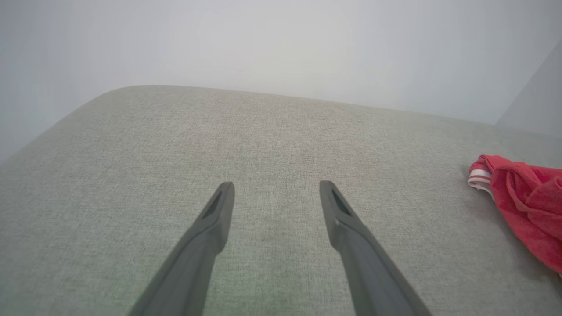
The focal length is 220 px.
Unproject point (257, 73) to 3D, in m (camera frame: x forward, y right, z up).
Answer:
(0.531, -0.050, 0.194)

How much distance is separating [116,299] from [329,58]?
54.7cm

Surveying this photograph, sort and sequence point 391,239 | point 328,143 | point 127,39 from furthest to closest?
point 127,39 → point 328,143 → point 391,239

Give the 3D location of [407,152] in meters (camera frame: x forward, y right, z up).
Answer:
(0.243, 0.152, -0.003)

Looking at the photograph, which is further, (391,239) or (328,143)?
(328,143)

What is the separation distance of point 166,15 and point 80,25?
0.678 ft

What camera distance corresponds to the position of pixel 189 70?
20.75 inches

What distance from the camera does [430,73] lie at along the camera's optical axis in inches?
21.01

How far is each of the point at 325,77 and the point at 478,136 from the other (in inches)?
13.57

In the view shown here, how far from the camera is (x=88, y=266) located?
136mm

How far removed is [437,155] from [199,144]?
27.7 centimetres

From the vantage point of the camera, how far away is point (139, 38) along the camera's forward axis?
482mm

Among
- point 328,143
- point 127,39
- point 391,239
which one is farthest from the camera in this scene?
point 127,39

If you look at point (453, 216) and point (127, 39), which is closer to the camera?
point (453, 216)

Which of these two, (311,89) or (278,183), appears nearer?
(278,183)

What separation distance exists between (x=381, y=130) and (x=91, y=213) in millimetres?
316

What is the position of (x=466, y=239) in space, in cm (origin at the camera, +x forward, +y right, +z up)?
(16.7, 15.8, -7.4)

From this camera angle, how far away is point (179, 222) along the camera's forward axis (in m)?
0.165

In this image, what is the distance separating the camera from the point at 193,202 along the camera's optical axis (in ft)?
0.590

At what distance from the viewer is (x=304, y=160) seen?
22.5 centimetres

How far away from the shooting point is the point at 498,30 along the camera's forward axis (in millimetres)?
468

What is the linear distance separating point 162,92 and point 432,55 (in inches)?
24.10

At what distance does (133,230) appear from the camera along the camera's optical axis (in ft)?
0.516
